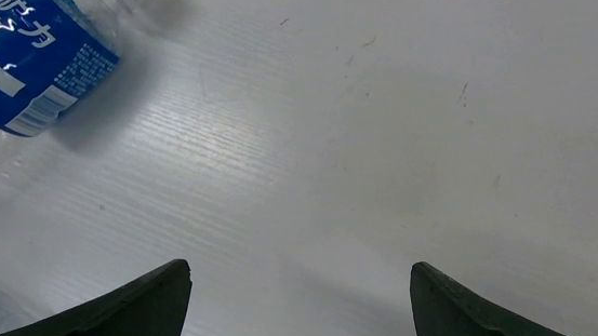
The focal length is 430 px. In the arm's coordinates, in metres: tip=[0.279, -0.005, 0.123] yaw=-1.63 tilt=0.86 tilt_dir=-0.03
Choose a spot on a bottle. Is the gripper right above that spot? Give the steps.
Bottle: at (41, 38)
Where the gripper would land: (312, 246)
Error right in the image ≈ -0.129 m
Error up in the image ≈ 0.105 m
Image right, in the arm's axes = (cos(yaw), sin(yaw)) = (cos(-1.63), sin(-1.63)) = (-0.059, -0.998)
Image up, in the arm's axes = (-sin(yaw), cos(yaw)) = (0.998, -0.059)
Move = error right × image right + error up × image up = -0.129 × (-0.059, -0.998) + 0.105 × (0.998, -0.059) = (0.112, 0.123) m
Target = tip + move = (0.279, -0.005) + (0.112, 0.123) = (0.391, 0.118) m
Length of the move = √(0.112² + 0.123²) = 0.166 m
Lined up (within 0.02 m)? 0.166 ≥ 0.02, so no
